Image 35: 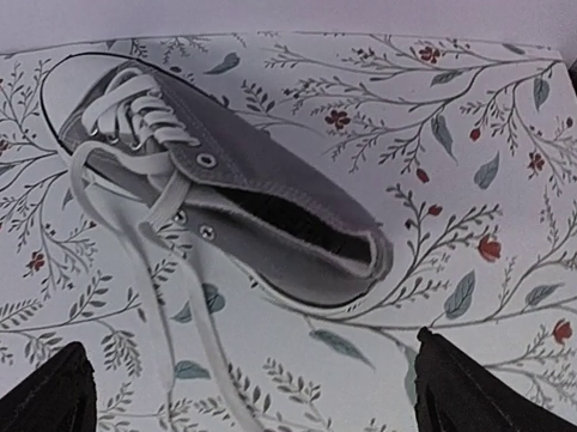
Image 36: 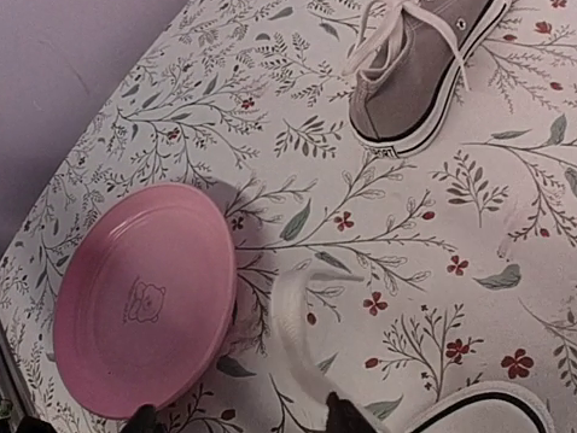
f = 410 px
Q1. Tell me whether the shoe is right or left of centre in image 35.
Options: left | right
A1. left

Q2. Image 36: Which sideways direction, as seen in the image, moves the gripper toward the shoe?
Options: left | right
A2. right

